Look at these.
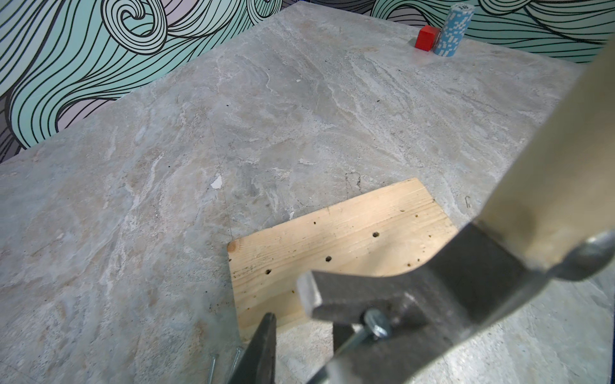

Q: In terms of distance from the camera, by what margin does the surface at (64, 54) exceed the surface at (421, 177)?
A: 0.091 m
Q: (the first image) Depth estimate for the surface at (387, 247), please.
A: 0.189 m
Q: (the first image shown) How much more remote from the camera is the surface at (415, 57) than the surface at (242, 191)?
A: 0.151 m
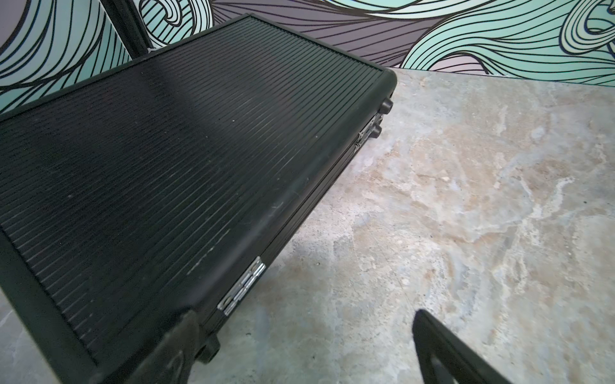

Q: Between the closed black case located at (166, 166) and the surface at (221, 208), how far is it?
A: 0.053 m
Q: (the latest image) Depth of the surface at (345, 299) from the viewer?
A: 0.162 m
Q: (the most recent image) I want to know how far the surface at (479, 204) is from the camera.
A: 0.214 m
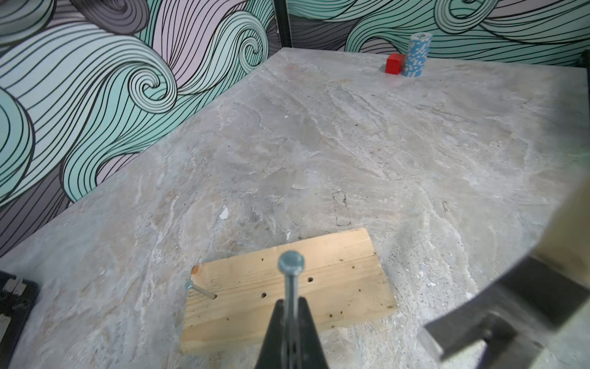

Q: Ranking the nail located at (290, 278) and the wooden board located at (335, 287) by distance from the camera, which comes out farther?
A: the wooden board
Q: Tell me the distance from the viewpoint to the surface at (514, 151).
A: 0.298 m
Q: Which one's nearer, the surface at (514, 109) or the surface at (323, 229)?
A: the surface at (323, 229)
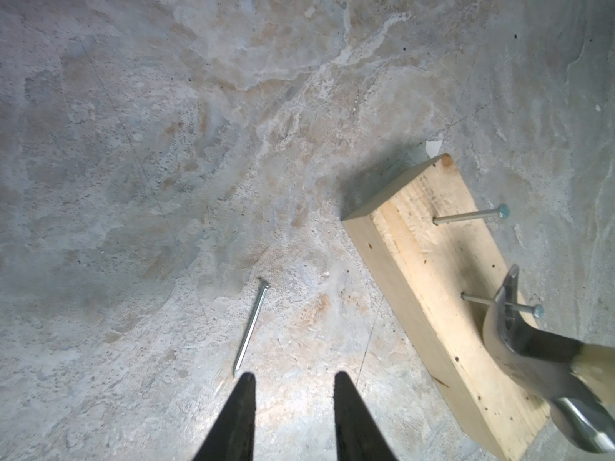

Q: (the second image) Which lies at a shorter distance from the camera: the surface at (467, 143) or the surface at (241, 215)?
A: the surface at (241, 215)
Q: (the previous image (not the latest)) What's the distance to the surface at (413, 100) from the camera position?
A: 0.412 m
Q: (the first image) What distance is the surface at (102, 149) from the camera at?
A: 0.338 m
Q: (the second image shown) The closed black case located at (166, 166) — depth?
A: 0.146 m
